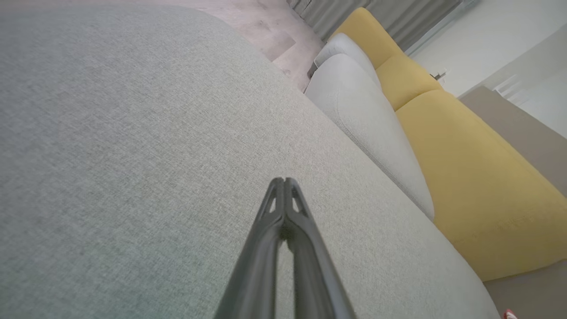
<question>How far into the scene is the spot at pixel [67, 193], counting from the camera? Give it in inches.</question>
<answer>about 4.4 inches</answer>
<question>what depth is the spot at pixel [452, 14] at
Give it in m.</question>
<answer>about 2.724 metres</answer>
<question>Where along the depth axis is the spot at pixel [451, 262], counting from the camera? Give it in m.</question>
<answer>about 0.421 metres</answer>
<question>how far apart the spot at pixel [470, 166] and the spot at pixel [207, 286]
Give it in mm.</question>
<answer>about 1061 millimetres</answer>
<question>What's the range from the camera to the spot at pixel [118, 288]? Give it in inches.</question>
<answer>about 4.2 inches</answer>
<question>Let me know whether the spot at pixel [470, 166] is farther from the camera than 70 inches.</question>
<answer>no</answer>
